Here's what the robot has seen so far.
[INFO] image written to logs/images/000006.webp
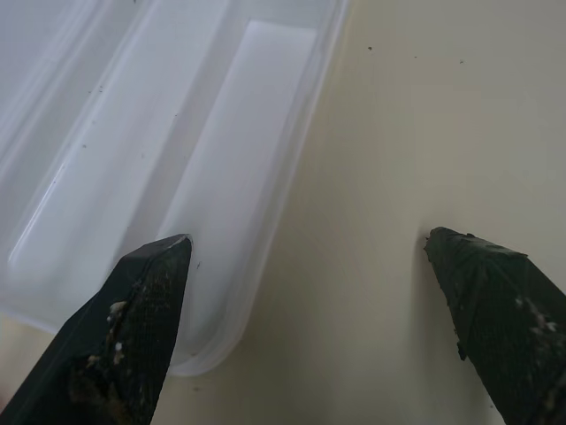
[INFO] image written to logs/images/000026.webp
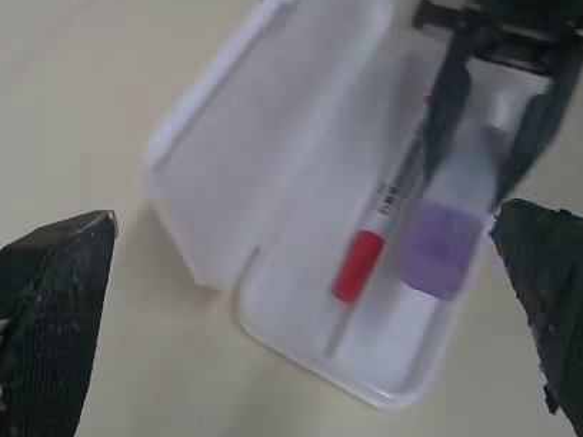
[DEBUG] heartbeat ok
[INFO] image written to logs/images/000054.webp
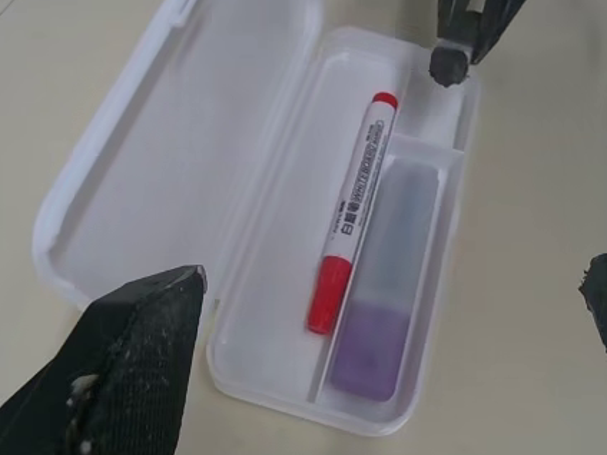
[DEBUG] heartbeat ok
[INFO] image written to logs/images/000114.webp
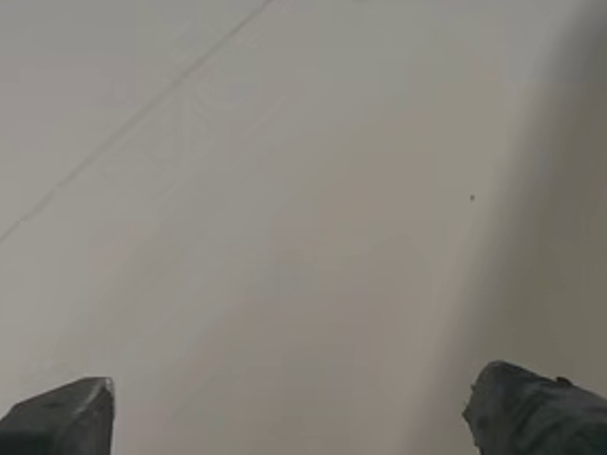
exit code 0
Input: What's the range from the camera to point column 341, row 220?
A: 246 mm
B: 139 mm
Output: A
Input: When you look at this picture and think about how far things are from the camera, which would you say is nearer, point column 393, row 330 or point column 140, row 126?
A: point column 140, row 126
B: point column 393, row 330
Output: B
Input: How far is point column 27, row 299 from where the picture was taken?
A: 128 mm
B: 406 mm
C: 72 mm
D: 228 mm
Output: D
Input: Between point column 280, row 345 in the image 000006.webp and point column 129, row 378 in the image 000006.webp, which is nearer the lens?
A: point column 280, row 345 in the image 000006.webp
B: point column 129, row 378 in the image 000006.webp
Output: B
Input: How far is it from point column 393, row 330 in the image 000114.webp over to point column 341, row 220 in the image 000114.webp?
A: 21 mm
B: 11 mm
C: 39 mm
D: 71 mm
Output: C
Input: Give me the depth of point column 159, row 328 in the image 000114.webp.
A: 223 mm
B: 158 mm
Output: A
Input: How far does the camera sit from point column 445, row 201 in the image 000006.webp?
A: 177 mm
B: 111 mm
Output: B
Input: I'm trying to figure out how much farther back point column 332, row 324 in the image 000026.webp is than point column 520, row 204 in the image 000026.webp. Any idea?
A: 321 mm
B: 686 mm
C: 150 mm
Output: C
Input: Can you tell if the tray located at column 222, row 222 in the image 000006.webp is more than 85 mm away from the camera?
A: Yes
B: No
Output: A
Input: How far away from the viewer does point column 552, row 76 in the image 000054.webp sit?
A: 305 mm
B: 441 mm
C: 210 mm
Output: A
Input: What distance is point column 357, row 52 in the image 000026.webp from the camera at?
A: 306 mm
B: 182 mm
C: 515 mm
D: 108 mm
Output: A
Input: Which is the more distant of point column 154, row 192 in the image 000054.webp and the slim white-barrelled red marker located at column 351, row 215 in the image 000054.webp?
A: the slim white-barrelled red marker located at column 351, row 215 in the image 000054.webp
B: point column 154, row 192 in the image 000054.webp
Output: A
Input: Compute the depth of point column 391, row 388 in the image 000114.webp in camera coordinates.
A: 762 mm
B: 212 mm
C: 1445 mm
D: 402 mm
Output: B
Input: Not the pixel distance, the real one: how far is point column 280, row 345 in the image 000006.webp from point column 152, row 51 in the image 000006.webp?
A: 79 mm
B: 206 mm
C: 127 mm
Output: C
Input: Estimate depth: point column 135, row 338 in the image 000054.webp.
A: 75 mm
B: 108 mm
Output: A
